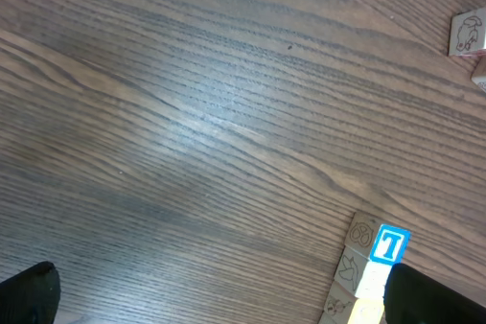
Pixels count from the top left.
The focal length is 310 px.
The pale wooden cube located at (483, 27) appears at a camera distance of 227 mm.
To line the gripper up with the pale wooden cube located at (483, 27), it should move 196 mm right and 67 mm up.
